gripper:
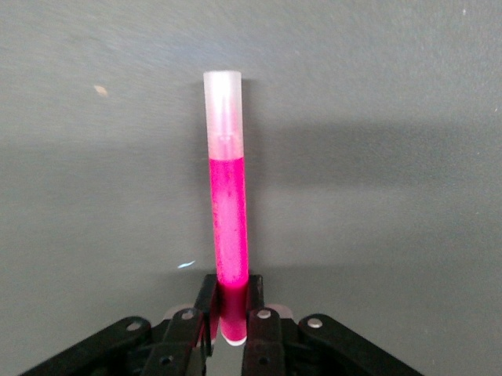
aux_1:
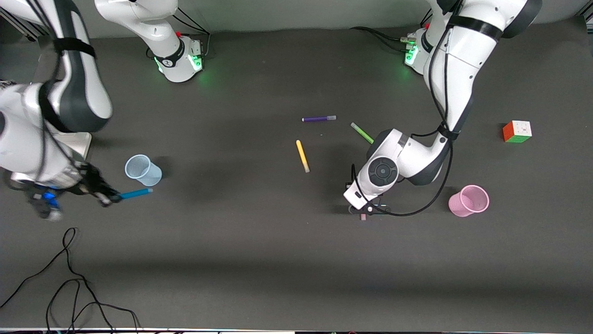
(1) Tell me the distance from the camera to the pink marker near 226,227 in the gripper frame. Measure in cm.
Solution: Approx. 13.2 cm
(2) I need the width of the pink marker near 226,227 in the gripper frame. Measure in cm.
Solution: Approx. 1.5 cm
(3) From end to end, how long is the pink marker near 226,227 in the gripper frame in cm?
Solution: Approx. 12.5 cm
